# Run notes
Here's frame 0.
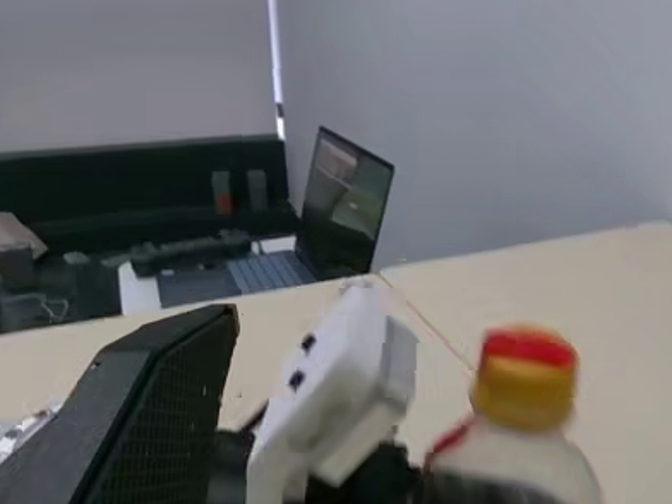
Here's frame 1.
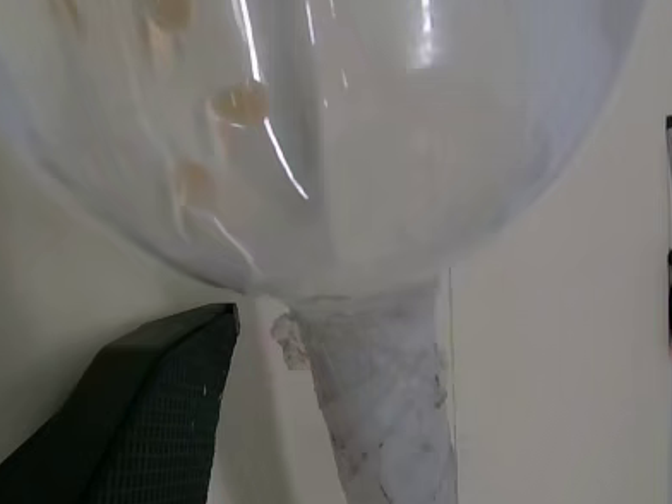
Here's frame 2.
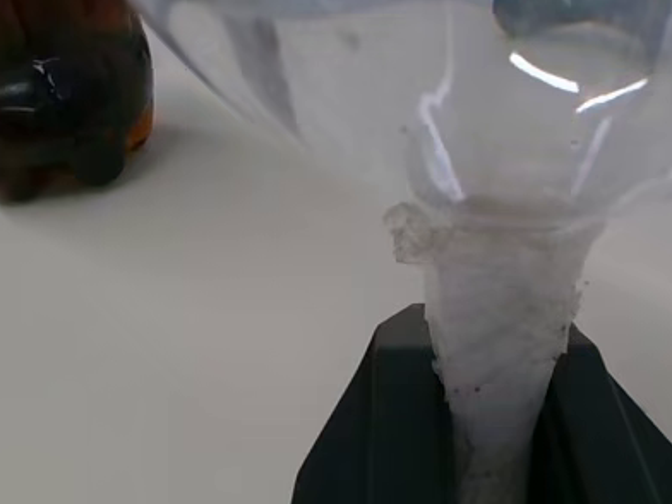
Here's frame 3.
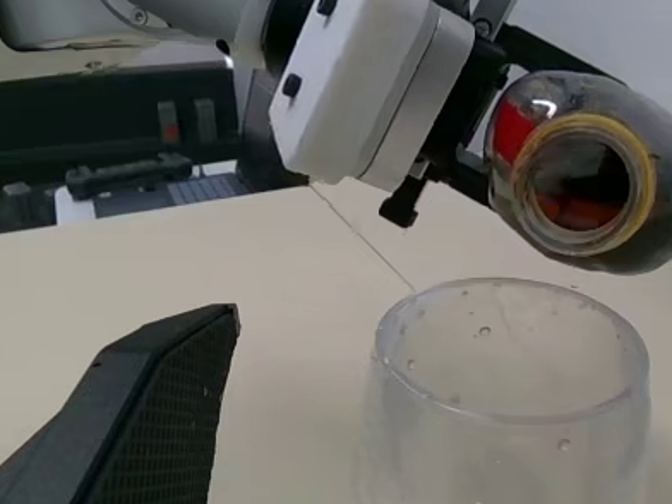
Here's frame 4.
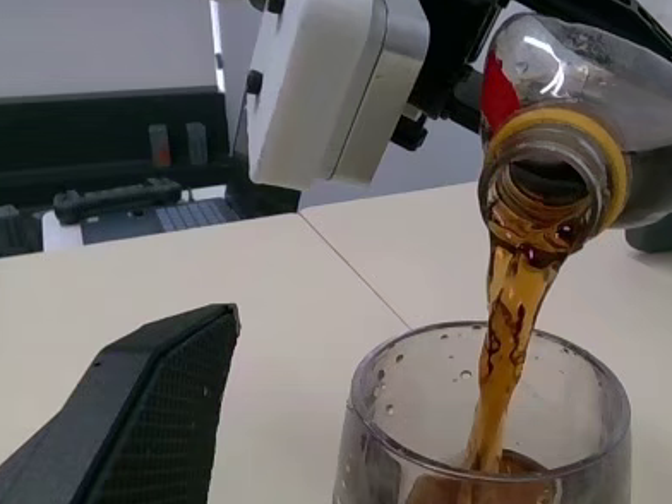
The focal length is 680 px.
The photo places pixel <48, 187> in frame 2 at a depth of 23.6 centimetres.
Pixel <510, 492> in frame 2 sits 7.0 centimetres from the camera.
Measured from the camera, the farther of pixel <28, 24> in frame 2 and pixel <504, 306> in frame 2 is pixel <28, 24> in frame 2.
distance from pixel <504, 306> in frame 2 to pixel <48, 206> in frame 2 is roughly 19.9 centimetres
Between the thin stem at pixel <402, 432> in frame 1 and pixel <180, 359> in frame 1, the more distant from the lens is the thin stem at pixel <402, 432> in frame 1.
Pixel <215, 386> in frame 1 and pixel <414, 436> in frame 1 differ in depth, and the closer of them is pixel <215, 386> in frame 1.
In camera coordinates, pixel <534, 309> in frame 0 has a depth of 62.3 centimetres.
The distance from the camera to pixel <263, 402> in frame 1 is 11.4 centimetres.
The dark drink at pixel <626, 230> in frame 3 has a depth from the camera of 13.8 centimetres.
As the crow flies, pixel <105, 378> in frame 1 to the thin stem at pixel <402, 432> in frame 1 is 5.1 centimetres.
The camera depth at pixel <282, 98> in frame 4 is 13.0 centimetres.
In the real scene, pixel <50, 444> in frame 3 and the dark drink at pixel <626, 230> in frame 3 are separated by 11.7 centimetres, point to point.
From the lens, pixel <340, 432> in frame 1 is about 10.3 centimetres away.
